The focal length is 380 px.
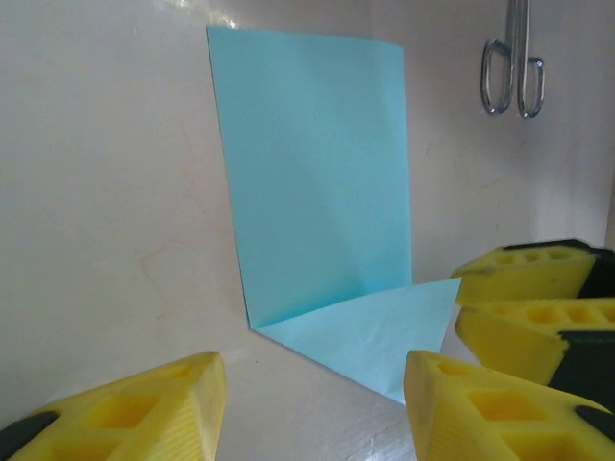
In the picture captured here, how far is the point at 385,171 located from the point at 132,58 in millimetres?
119

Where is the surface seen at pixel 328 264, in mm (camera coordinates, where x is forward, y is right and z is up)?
(162, 9, -15)

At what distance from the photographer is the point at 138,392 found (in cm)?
7.2

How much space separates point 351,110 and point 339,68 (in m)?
0.018

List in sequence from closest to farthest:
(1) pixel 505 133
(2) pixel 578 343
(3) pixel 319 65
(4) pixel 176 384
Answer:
(4) pixel 176 384 < (2) pixel 578 343 < (3) pixel 319 65 < (1) pixel 505 133

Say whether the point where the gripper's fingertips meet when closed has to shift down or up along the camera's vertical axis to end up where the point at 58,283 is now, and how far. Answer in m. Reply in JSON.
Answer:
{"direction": "up", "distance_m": 0.021}

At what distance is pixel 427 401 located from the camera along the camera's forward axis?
0.255 feet

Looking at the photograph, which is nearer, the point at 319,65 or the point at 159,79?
the point at 159,79

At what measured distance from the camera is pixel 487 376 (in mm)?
75

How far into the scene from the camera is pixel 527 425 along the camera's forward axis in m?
0.059

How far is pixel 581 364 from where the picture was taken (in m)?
0.126

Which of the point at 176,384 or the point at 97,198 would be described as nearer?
the point at 176,384

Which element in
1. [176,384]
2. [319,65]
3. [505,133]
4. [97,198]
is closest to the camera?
[176,384]

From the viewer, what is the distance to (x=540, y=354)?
13.0 centimetres

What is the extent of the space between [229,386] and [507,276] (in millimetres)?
131

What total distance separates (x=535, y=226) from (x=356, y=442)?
0.882 ft

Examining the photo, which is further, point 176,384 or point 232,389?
point 232,389

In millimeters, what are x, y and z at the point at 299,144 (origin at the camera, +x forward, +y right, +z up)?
(145, -3, 33)

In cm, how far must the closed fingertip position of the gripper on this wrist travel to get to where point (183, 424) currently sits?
3.6

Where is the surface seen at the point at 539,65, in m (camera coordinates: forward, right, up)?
(0.303, 0.188, 0.133)

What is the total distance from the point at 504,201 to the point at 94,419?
11.72 inches

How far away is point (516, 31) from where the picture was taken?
0.269 meters

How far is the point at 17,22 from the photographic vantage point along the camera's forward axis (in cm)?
8.5

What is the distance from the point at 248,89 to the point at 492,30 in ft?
0.674

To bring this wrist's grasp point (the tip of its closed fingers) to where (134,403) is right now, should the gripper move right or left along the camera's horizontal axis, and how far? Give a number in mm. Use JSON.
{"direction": "left", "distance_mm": 35}

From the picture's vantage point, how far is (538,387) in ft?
0.231

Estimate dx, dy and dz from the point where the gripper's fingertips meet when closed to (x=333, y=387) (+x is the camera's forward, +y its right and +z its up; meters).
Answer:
(0.080, 0.010, -0.038)
